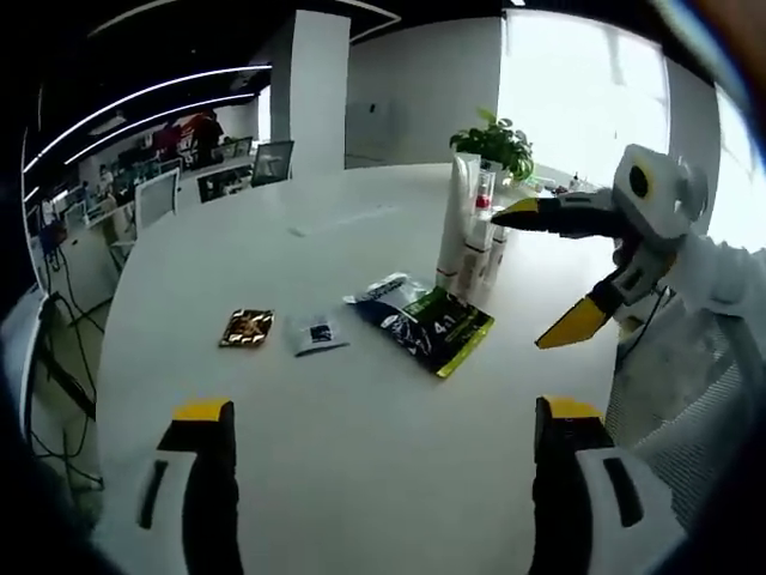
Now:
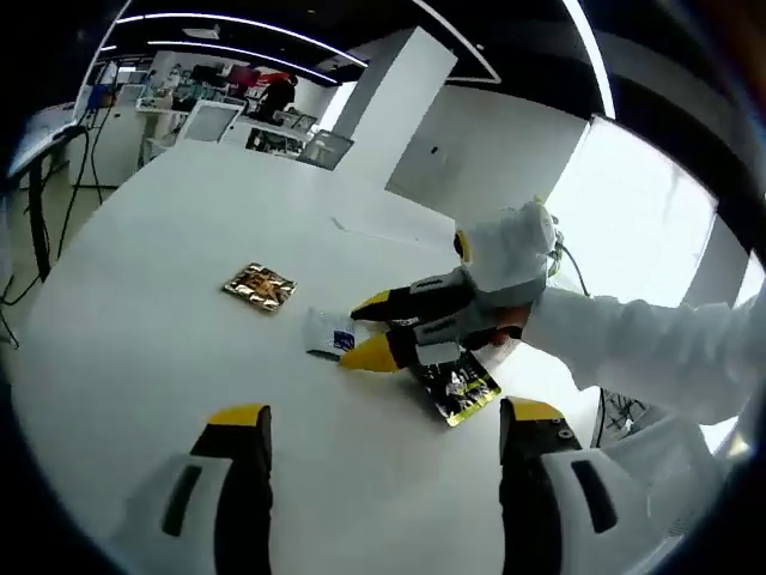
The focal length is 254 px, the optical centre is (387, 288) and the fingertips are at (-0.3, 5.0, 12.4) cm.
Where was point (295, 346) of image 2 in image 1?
[285, 361]
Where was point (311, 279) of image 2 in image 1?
[285, 298]
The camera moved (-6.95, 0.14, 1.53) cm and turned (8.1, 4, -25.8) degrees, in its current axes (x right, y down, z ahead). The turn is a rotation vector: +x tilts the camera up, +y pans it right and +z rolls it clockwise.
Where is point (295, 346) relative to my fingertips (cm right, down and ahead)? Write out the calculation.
Same point in image 1: (285, 361)
Lens distortion: too large to triangulate
Estimated depth: about 20.3 cm
Right of the camera: about -8.0 cm
Down from the camera: about 5.0 cm
Offset = (right, down, depth) - fingertips = (-8.0, 5.0, 20.3) - (-0.3, 5.0, 12.4) = (-7.7, 0.0, 7.9) cm
Between the fingers? no
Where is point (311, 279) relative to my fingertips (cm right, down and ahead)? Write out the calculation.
Same point in image 1: (285, 298)
Lens distortion: too large to triangulate
Estimated depth: about 29.3 cm
Right of the camera: about -9.1 cm
Down from the camera: about -1.0 cm
Offset = (right, down, depth) - fingertips = (-9.1, -1.0, 29.3) - (-0.3, 5.0, 12.4) = (-8.8, -6.0, 16.9) cm
Between the fingers? no
